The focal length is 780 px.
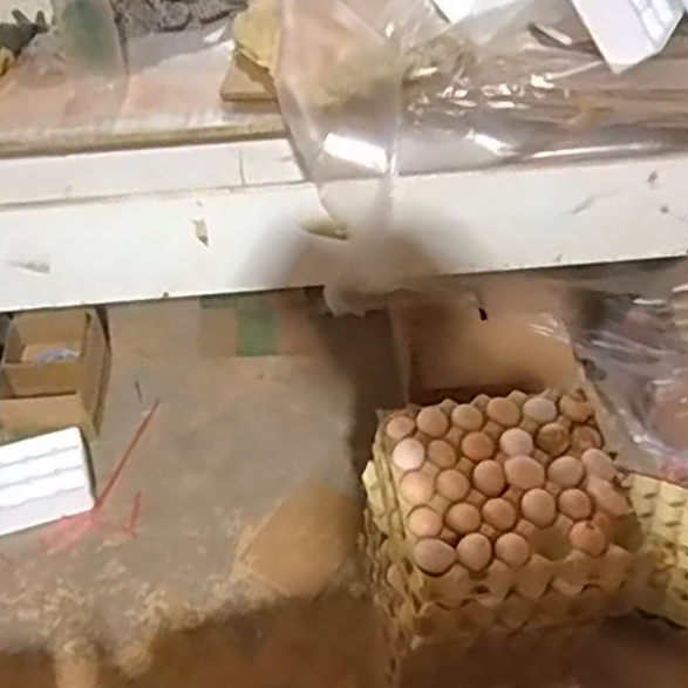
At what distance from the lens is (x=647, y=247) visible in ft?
4.12

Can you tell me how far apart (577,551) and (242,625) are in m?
0.71

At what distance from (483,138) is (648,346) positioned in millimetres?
575

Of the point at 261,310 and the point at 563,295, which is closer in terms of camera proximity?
the point at 563,295

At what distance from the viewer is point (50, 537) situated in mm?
1518

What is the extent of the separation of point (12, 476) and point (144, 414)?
329 millimetres

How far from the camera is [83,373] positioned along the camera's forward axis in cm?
169.1

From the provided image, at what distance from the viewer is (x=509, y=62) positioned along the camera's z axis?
47.42 inches

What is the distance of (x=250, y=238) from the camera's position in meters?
1.19

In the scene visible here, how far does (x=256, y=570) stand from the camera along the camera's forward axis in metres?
1.46

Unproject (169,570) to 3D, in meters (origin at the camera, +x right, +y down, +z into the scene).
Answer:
(-0.338, 0.437, 1.464)

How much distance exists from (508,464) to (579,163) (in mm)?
475

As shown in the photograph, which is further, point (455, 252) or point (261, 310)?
point (261, 310)

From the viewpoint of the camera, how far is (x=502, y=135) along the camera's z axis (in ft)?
3.95

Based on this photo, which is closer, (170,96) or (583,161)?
(583,161)

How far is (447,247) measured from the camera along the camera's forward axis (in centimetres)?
123.5

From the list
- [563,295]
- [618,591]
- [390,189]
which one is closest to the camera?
[618,591]

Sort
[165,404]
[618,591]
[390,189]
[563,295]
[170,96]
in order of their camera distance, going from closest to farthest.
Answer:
[618,591] < [390,189] < [170,96] < [563,295] < [165,404]

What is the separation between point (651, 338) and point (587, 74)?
547 mm

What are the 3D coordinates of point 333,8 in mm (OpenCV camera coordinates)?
(-17, -490, 1178)

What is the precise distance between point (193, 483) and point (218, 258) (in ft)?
1.99

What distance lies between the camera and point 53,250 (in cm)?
117.3

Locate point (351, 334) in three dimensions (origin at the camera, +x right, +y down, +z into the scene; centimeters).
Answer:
(1.5, -2.0, 193.1)
